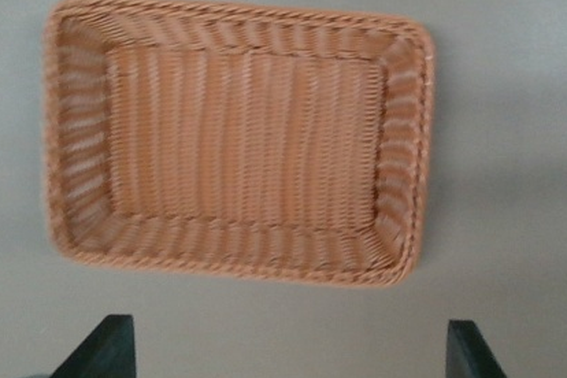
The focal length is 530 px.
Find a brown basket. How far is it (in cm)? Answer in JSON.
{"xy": [230, 139], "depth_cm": 53.3}
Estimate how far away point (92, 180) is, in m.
0.521
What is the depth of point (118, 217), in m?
0.540
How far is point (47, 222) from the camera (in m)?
0.487
